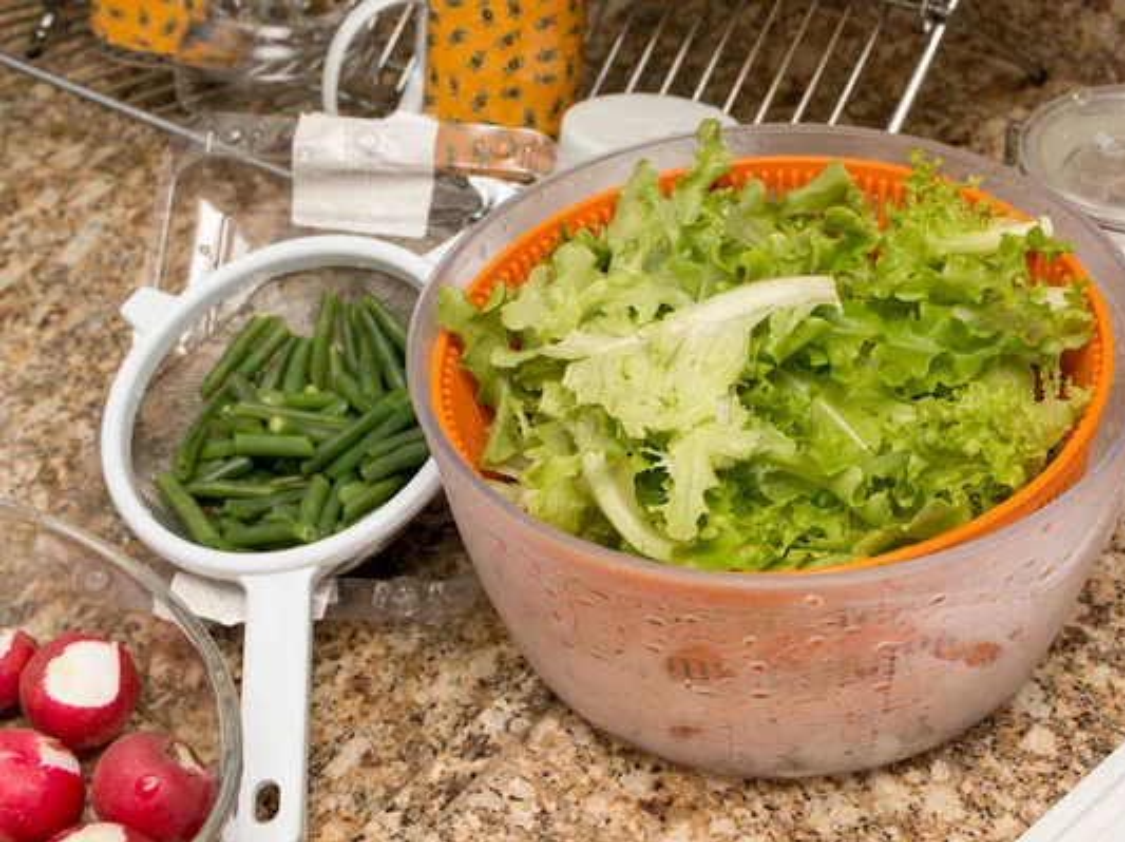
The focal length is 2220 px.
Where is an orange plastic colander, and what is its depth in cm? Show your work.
Location: (779, 182)
Endpoints: (469, 290), (1109, 378)
Span in pixels = √((1109 - 469)² + (378 - 290)²) = 646 px
True span ≈ 21.7 cm
Distance = focal length × true span / span in pixels = 2220 × 21.7 / 646 = 74.6 cm
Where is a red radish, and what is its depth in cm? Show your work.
Location: (79, 691)
Endpoints: (22, 699), (136, 680)
Span in pixels = √((136 - 22)² + (699 - 680)²) = 116 px
True span ≈ 3.8 cm
Distance = focal length × true span / span in pixels = 2220 × 3.8 / 116 = 72.7 cm
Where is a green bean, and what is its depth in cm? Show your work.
Location: (290, 414)
Endpoints: (231, 408), (353, 421)
Span in pixels = √((353 - 231)² + (421 - 408)²) = 123 px
True span ≈ 4.6 cm
Distance = focal length × true span / span in pixels = 2220 × 4.6 / 123 = 83.0 cm
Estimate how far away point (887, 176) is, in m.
0.789
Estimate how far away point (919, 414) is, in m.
0.699
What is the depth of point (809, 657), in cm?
67.3
